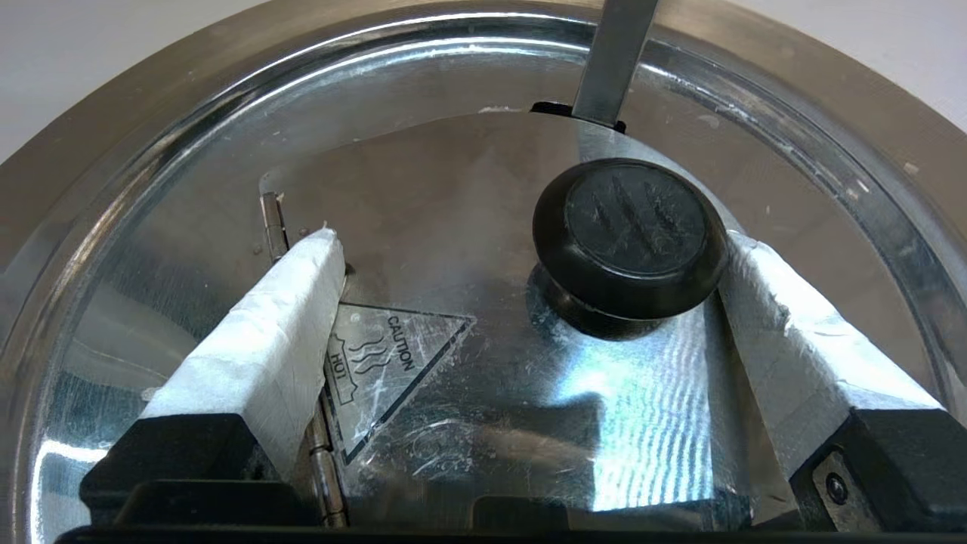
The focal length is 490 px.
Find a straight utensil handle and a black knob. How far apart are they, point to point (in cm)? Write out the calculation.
Straight utensil handle: pixel (614, 60), depth ≈ 13.8 cm
Black knob: pixel (631, 234), depth ≈ 10.6 cm
Difference in the image plane ≈ 5.2 cm
Depth difference = 13.8 - 10.6 = 3.2 cm
Distance = √(difference in the image plane² + depth difference²) = √(5.2² + 3.2²) = 6.1 cm
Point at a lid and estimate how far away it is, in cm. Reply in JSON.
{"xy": [468, 197], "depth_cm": 13.6}
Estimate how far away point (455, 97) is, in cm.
16.2
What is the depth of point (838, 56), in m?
0.165
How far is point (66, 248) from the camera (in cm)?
12.5
